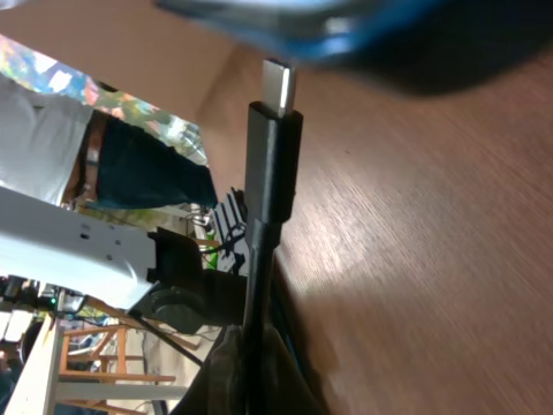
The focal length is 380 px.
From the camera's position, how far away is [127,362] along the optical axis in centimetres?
328.6

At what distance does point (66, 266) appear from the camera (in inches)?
11.65

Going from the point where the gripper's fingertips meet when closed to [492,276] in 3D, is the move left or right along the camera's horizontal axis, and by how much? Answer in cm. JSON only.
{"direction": "right", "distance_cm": 15.9}

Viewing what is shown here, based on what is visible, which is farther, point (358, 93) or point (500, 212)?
point (358, 93)

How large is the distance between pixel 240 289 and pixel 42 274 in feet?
0.660

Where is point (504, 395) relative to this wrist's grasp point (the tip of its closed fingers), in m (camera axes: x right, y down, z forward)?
(0.151, 0.087, 0.152)

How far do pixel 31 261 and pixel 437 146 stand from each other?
1.157 feet

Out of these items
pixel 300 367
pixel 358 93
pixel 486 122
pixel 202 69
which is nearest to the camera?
pixel 486 122

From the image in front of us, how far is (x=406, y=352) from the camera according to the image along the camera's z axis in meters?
0.306

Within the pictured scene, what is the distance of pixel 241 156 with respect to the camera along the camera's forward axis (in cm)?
63.5

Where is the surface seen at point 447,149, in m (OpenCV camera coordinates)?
(0.147, -0.050, 0.329)

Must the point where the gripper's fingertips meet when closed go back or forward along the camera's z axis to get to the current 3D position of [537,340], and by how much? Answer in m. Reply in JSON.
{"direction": "forward", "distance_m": 0.147}

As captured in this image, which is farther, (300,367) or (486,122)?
(300,367)

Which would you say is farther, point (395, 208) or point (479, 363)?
point (395, 208)

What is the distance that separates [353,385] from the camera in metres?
0.336

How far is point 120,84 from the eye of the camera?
80.6cm

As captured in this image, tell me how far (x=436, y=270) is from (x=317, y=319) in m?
0.138

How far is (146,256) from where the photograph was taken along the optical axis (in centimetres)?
34.3

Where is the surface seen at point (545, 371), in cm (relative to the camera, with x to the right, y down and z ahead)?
(16.3, 10.0, 23.4)

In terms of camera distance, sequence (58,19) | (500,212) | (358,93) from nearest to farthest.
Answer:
(500,212) → (358,93) → (58,19)

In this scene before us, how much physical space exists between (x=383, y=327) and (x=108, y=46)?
74.7 cm

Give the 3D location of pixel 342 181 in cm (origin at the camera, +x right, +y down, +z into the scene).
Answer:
(7.3, -2.9, 42.1)

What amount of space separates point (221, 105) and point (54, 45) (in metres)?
0.351

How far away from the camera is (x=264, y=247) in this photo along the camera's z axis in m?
0.084

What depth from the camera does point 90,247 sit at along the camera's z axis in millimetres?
306

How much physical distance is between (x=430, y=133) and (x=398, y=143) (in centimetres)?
3.4

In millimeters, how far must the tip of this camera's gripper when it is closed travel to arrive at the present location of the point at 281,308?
356
